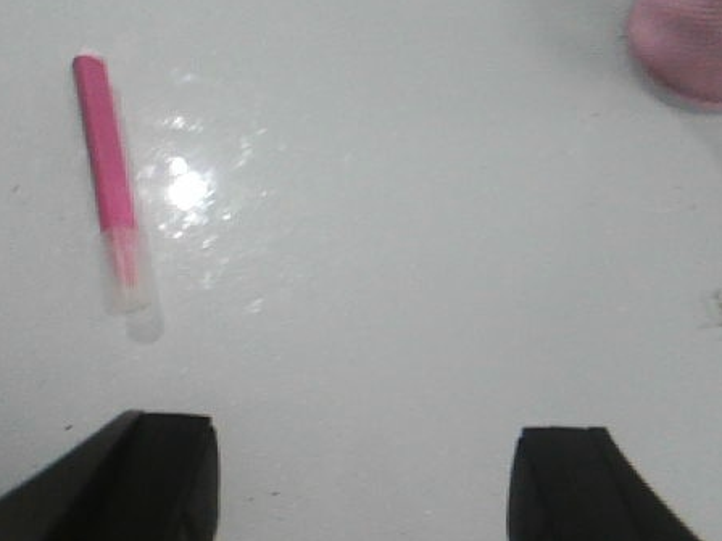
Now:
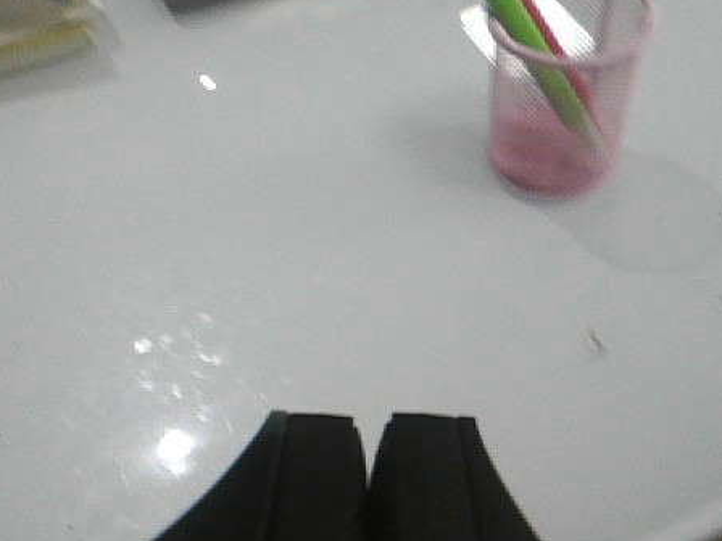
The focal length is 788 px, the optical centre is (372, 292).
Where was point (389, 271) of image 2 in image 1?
[477, 168]
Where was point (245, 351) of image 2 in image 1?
[291, 245]
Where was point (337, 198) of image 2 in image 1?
[427, 56]
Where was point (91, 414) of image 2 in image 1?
[101, 292]
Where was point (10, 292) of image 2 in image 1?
[13, 112]
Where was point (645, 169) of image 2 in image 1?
out of view
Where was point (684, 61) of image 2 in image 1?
out of view
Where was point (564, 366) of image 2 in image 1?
[672, 333]
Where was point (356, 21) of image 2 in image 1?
out of view
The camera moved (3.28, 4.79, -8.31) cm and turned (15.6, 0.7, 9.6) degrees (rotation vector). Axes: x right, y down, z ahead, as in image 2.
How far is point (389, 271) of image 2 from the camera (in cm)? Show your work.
Match in image 1: (477, 168)
Lens distortion: small
With the camera's turn undone = (477, 168) rotated by (-15.6, -0.7, -9.6) degrees = (462, 368)
Parallax in y = 368 - 271 = 97 px
Pixels from centre = 368 - 292 = 76 px
Depth = (focal length * move down - pixels from centre * move ahead) / parallax = (788 * 4.79 - 76 * (-8.31)) / 97 = (3774.52 - (-631.56)) / 97 = 4406.08 / 97 = 45.4 cm
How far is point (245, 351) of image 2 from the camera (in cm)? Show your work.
Match in image 1: (291, 245)
Lens distortion: small
With the camera's turn undone = (291, 245) rotated by (-15.6, -0.7, -9.6) degrees = (291, 477)
Parallax in y = 477 - 351 = 126 px
Pixels from centre = 477 - 292 = 185 px
Depth = (focal length * move down - pixels from centre * move ahead) / parallax = (788 * 4.79 - 185 * (-8.31)) / 126 = (3774.52 - (-1537.35)) / 126 = 5311.87 / 126 = 42.2 cm
